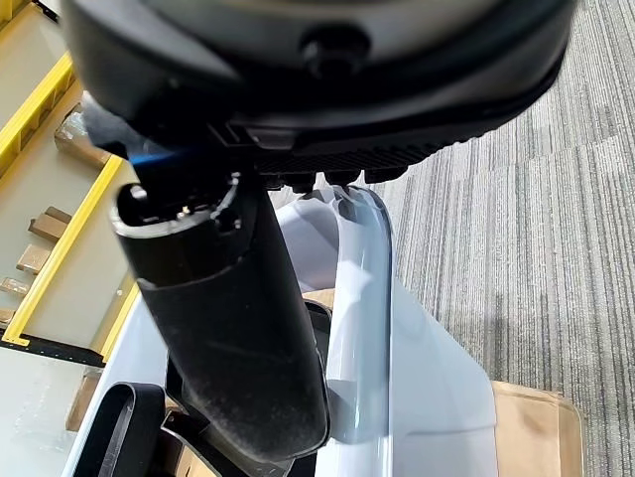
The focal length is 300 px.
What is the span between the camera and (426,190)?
80.4 cm

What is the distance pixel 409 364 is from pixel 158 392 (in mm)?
305

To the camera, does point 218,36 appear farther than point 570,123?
No

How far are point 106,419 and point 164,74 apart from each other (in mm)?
448

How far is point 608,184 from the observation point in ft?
1.698

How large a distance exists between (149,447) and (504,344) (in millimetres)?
548

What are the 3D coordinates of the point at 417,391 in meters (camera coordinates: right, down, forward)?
(0.060, 0.085, 0.177)

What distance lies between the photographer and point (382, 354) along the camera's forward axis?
0.128 m

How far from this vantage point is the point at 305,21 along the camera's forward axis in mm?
42

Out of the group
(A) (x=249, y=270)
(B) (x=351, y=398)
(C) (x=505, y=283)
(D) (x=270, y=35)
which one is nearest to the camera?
(D) (x=270, y=35)

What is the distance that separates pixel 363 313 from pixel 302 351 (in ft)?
0.186

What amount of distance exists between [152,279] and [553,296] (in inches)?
24.69

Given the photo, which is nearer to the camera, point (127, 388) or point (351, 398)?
point (351, 398)

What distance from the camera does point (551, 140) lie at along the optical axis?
62.2cm

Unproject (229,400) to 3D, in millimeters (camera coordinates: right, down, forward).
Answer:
(-23, 41, 79)

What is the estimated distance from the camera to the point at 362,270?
5.54 inches

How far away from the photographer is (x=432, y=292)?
0.662 metres

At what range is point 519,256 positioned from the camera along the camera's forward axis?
570mm

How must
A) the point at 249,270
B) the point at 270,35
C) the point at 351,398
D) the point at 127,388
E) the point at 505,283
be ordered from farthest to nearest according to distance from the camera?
the point at 505,283
the point at 127,388
the point at 351,398
the point at 249,270
the point at 270,35

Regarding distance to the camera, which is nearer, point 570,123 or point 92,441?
point 92,441

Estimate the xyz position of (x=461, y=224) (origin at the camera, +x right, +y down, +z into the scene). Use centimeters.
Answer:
(33.8, -5.5, 68.8)

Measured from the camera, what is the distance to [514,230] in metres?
0.598

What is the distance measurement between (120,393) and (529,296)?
641mm
